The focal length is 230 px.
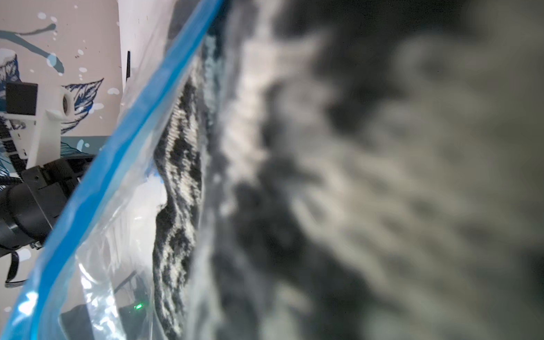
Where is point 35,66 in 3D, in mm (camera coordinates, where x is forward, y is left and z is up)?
(508, 557, 226)

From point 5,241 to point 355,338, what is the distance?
1.002 feet

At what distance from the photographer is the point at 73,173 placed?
0.207 metres

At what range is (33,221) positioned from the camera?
20.2cm

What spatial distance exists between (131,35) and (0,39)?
333mm

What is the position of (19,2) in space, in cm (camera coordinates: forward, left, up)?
(47.7, 55.7, 34.4)

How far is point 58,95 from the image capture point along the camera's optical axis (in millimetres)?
219

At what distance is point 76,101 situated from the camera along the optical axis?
56.5 centimetres

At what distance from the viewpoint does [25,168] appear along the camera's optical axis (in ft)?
0.695

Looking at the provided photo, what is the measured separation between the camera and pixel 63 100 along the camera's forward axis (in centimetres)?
22.4

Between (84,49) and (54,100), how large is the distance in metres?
0.484

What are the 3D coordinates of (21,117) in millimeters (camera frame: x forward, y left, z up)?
(204, 239, 46)

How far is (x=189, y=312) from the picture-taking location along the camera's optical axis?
8.1 centimetres

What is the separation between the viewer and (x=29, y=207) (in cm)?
20.0

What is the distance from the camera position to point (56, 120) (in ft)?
0.746
